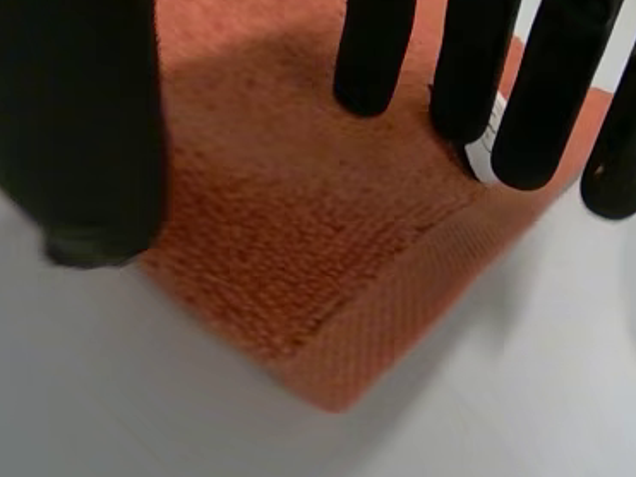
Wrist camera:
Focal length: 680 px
Compare the depth of the spot at (74, 469) and the spot at (360, 241); which is closer to the camera?
The spot at (74, 469).
Guess how far the spot at (28, 464) is from the lens.
112 millimeters.
How far off is the spot at (330, 455) from whoever took this picture?
135 millimeters.
Taking 60 millimeters as the threshold, is the spot at (302, 453) beyond it from the camera? (Y/N)
Y.
